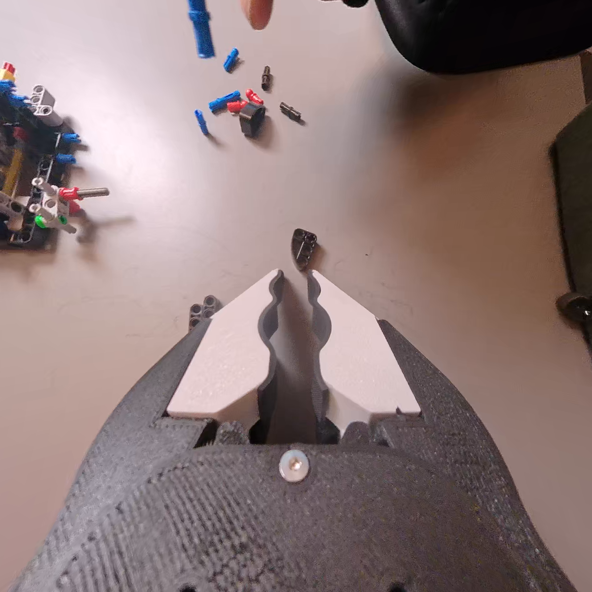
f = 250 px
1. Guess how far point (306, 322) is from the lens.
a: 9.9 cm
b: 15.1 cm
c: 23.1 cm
b
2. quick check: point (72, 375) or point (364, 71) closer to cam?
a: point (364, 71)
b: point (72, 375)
b
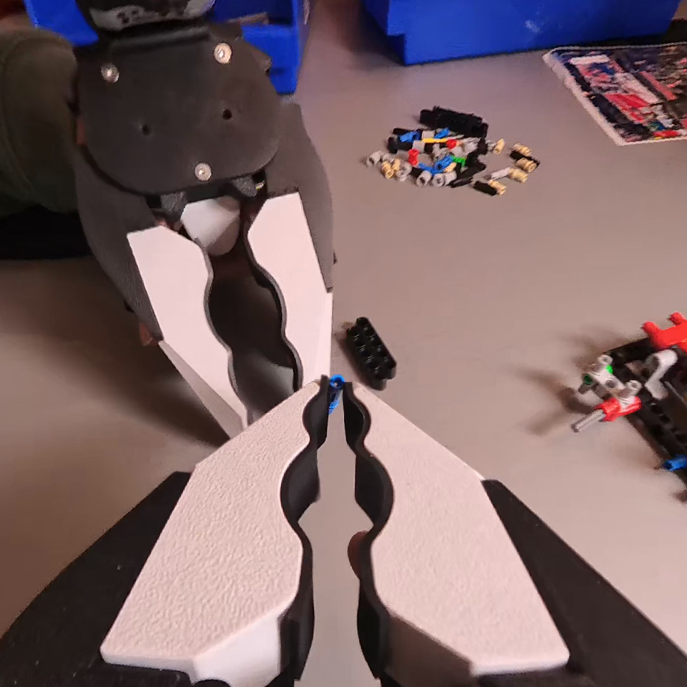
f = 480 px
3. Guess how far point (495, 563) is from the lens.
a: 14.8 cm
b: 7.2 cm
b
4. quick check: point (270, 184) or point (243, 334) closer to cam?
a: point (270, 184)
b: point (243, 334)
a
